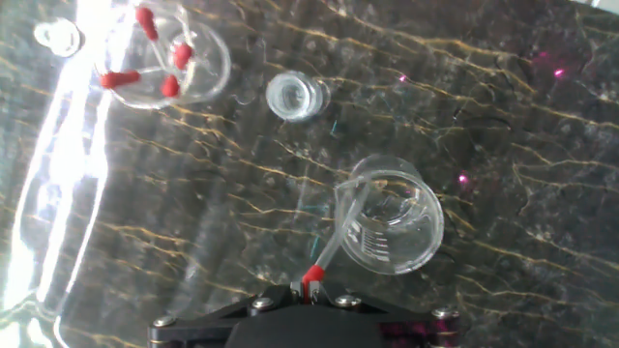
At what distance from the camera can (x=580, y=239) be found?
0.437 m

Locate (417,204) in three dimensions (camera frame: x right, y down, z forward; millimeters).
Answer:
(107, 36, 448)

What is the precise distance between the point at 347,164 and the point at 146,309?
0.963 ft

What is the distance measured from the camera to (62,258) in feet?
1.696

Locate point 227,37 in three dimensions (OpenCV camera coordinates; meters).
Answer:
(-0.086, -0.134, 0.444)

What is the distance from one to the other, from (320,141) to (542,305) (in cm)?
28.6

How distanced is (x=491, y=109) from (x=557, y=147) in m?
0.073

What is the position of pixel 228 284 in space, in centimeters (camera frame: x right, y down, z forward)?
(-9.5, 13.0, 49.6)

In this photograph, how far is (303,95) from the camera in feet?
1.234

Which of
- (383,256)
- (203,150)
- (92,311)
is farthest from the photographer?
(92,311)

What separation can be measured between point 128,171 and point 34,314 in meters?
0.228

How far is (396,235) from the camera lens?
448 millimetres

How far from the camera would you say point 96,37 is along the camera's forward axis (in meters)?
0.462

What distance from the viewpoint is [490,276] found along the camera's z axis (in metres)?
0.456

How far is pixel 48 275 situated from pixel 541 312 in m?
0.557

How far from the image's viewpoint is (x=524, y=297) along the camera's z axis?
17.93 inches

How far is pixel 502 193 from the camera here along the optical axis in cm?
43.8

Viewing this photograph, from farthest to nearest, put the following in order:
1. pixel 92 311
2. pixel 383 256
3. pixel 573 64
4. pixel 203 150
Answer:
pixel 92 311
pixel 203 150
pixel 573 64
pixel 383 256

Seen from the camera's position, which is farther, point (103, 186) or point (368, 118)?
point (103, 186)

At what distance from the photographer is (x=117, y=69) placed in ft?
1.524

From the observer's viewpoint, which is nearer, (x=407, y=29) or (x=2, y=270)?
(x=407, y=29)

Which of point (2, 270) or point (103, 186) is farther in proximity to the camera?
point (2, 270)

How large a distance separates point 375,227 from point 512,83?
0.192 metres
